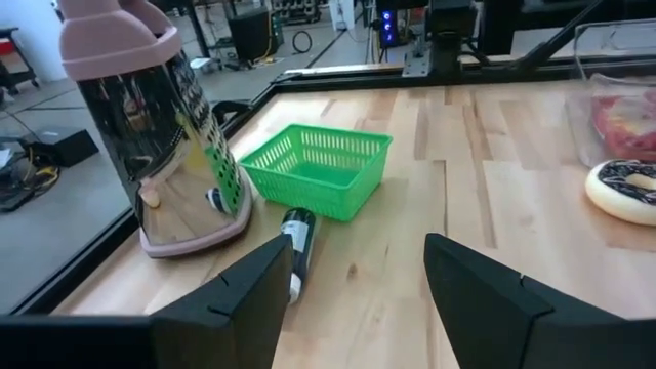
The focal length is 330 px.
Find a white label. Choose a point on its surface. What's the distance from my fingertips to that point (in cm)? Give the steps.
Where the fingertips would meet: pixel (361, 245), depth ≈ 11.0 cm
White label: pixel (292, 227), depth ≈ 31.8 cm
Ahead = object depth − fingertip depth = 31.8 − 11.0 = 20.8 cm
Right of the fingertips ≈ -4.7 cm
Down from the fingertips ≈ 1.8 cm
Straight-line distance = √(ahead² + right² + down²) = √(20.8² + (-4.7)² + 1.8²) = 21.4 cm
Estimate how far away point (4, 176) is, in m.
2.48
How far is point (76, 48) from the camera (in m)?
0.24
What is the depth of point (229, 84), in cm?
370.1
